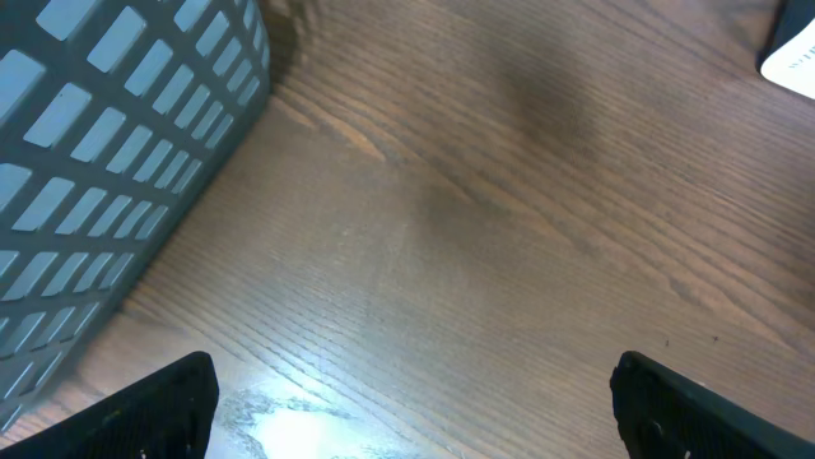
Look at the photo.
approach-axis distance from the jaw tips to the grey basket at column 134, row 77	11.7 centimetres
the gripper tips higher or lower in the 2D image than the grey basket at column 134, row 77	lower
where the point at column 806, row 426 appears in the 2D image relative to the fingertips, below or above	below
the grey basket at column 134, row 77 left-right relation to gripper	left
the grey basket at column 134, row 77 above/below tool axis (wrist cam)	5.4 centimetres up
